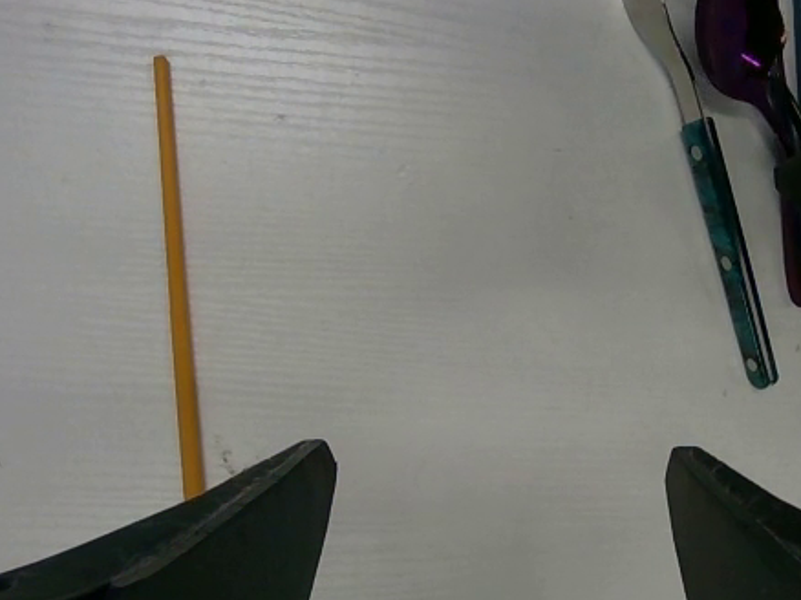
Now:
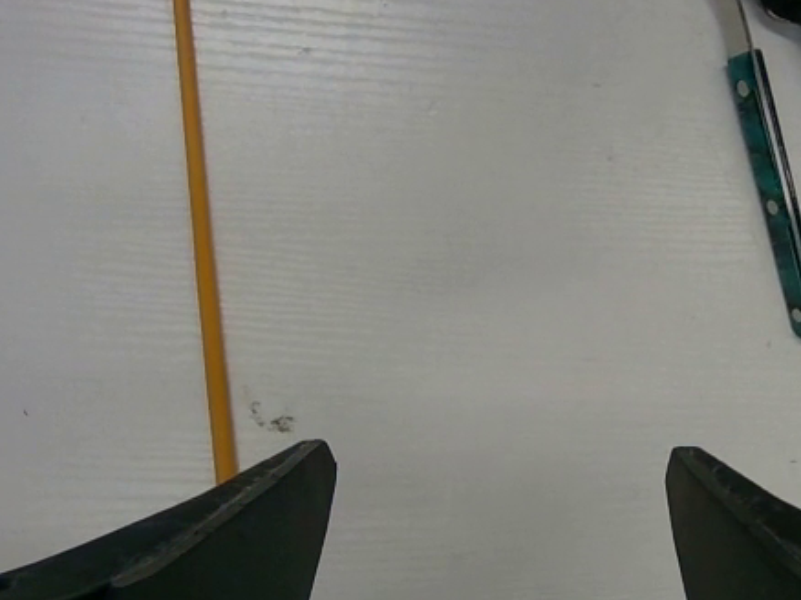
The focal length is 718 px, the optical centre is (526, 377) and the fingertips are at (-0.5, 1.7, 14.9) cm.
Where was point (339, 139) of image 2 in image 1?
[312, 200]
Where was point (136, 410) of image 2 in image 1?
[108, 460]
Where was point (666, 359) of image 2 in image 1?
[629, 406]
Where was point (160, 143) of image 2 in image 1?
[138, 203]
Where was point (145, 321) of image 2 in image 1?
[119, 372]
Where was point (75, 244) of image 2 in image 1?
[52, 297]
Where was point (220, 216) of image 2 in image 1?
[196, 272]
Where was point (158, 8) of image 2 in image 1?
[140, 77]
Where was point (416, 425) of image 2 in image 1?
[386, 472]
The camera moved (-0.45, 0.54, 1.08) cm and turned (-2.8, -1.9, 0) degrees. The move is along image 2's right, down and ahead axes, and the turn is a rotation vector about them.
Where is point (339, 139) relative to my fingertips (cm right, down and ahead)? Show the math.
Match in image 1: (312, 200)
Lens distortion: small
Without the rotation = (312, 200) rotated by (2.8, 1.9, 0) degrees = (335, 164)
Shift in y = 164 − 139 = 25 px
Pixels from centre = 164 − 377 = -213 px
Depth = (focal length × move down − pixels from centre × move ahead) ÷ shift = (718 × 0.54 − (-213) × 1.08) ÷ 25 = (387.72 − (-230.04)) ÷ 25 = 617.76 ÷ 25 = 24.7 cm
Right of the camera = (x − centre x) × depth ÷ focal length = (339 − 526) × 24.7 ÷ 718 = -6.4 cm
Down from the camera = (y − centre y) × depth ÷ focal length = (139 − 377) × 24.7 ÷ 718 = -8.2 cm
From the fingertips = (right, down, depth) − fingertips = (-6.4, -8.2, 24.7) − (-0.5, 1.7, 14.9) = (-5.9, -9.9, 9.8) cm
Between the fingers? no
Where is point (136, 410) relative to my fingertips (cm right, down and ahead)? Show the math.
Match in image 1: (108, 460)
Lens distortion: small
Without the rotation = (108, 460) rotated by (2.8, 1.9, 0) degrees = (141, 423)
Shift in y = 423 − 410 = 13 px
Pixels from centre = 423 − 377 = 46 px
Depth = (focal length × move down − pixels from centre × move ahead) ÷ shift = (718 × 0.54 − 46 × 1.08) ÷ 13 = (387.72 − 49.68) ÷ 13 = 338.04 ÷ 13 = 26.0 cm
Right of the camera ≈ -14.3 cm
Down from the camera ≈ 1.2 cm
From the fingertips = (right, down, depth) − fingertips = (-14.3, 1.2, 26.0) − (-0.5, 1.7, 14.9) = (-13.8, -0.5, 11.1) cm
Between the fingers? no
